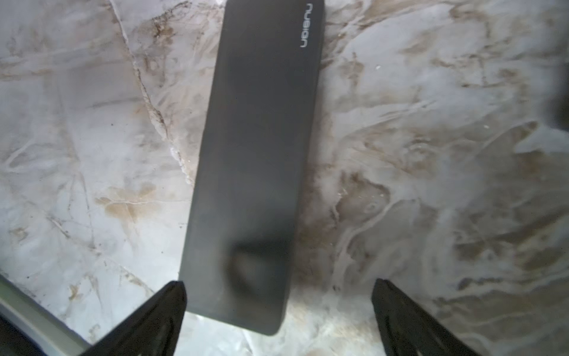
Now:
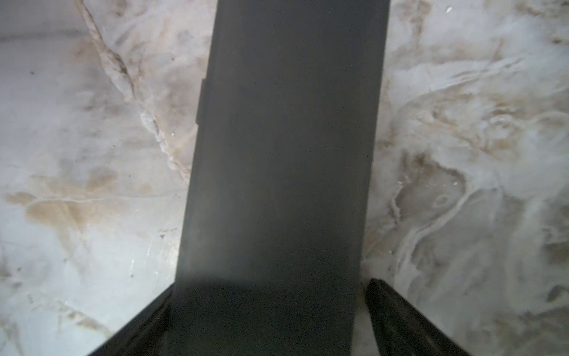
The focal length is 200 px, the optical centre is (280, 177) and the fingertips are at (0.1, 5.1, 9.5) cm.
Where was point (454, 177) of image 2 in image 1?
[380, 190]
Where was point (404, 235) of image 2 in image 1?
[341, 232]
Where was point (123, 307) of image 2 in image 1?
[156, 272]
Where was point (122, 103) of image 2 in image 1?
[160, 142]
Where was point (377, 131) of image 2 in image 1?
[322, 157]
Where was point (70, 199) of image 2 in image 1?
[129, 202]
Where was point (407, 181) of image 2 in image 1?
[345, 193]
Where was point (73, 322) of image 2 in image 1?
[127, 279]
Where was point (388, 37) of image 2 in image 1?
[331, 91]
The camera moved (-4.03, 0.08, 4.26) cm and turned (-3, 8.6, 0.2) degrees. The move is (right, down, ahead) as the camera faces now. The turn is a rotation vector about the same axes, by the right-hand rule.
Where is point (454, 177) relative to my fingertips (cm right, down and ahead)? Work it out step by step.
Same point in image 1: (380, 190)
Lens distortion: small
With the camera's turn undone = (380, 190) rotated by (3, -8.6, -0.2) degrees = (345, 179)
Disparity in x = 345 − 454 = -109 px
Pixels from centre = 345 − 280 = 65 px
Depth = (focal length × move right − pixels from centre × move ahead) / disparity = (200 × (-4.03) − 65 × 4.26) / (-109) = (-806 − 276.9) / (-109) = -1082.9 / (-109) = 9.9 cm
Right of the camera = (x − centre x) × depth / focal length = (454 − 280) × 9.9 / 200 = 8.6 cm
Down from the camera = (y − centre y) × depth / focal length = (177 − 177) × 9.9 / 200 = 0.0 cm
Offset = (right, down, depth) − fingertips = (8.6, 0.0, 9.9) − (0.1, 5.1, 9.5) = (8.5, -5.1, 0.4) cm
If I closed now, would that point be between the fingertips? no
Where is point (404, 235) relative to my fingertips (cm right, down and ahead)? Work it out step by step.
Same point in image 1: (341, 232)
Lens distortion: small
With the camera's turn undone = (341, 232) rotated by (3, -8.6, -0.2) degrees = (309, 219)
Disparity in x = 309 − 404 = -95 px
Pixels from centre = 309 − 280 = 29 px
Depth = (focal length × move right − pixels from centre × move ahead) / disparity = (200 × (-4.03) − 29 × 4.26) / (-95) = (-806 − 123.54) / (-95) = -929.54 / (-95) = 9.8 cm
Right of the camera ≈ 6.1 cm
Down from the camera ≈ 2.6 cm
Offset = (right, down, depth) − fingertips = (6.1, 2.6, 9.8) − (0.1, 5.1, 9.5) = (6.0, -2.5, 0.3) cm
If I closed now, would that point be between the fingertips? no
